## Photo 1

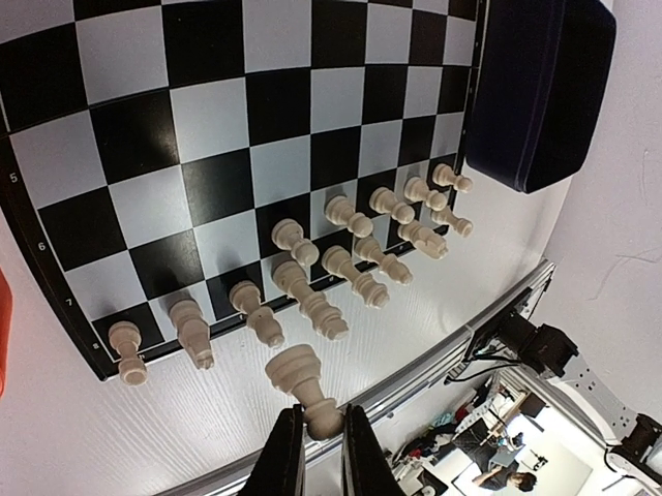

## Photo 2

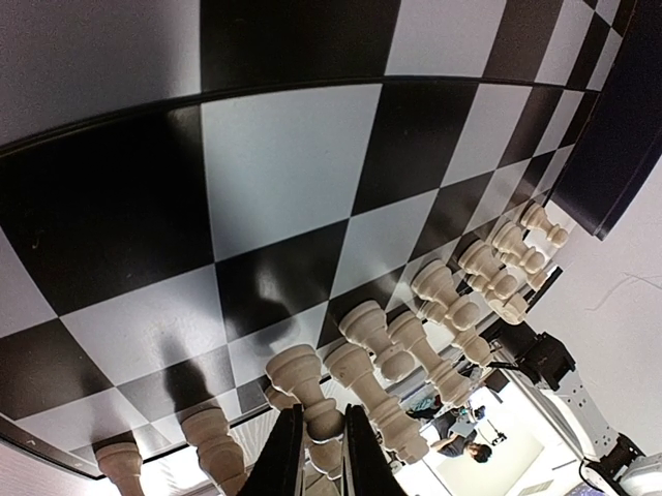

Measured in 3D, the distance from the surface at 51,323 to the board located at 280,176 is 50 millimetres.
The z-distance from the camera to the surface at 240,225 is 61 millimetres.
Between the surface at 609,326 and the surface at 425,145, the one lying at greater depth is the surface at 609,326.
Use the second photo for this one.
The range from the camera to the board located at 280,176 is 59 millimetres.
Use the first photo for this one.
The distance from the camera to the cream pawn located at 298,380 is 94 millimetres.
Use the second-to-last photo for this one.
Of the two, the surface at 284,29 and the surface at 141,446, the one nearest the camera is the surface at 284,29.
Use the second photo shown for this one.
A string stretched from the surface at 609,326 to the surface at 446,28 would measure 752 millimetres.
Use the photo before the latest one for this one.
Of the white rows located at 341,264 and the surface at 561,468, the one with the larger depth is the surface at 561,468.
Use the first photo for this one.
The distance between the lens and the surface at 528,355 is 502 millimetres.
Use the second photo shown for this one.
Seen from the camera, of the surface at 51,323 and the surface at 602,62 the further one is the surface at 602,62.
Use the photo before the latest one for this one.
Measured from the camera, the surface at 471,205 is 323 millimetres away.
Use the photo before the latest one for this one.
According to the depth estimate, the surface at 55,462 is 184 millimetres from the camera.
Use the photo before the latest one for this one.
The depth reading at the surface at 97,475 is 219 millimetres.
